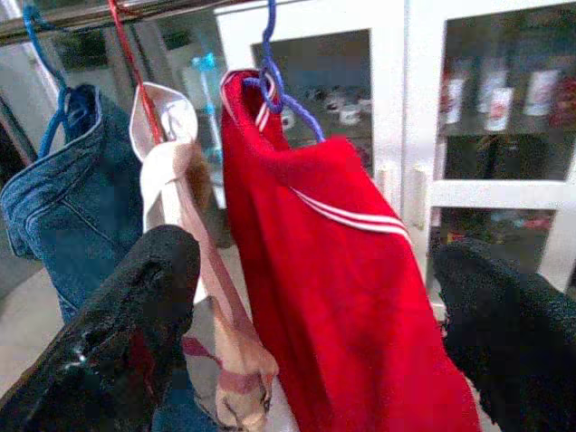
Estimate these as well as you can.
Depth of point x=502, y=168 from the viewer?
80.6 centimeters.

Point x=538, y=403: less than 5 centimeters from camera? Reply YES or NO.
NO.

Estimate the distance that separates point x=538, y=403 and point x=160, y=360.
7.1 centimeters.

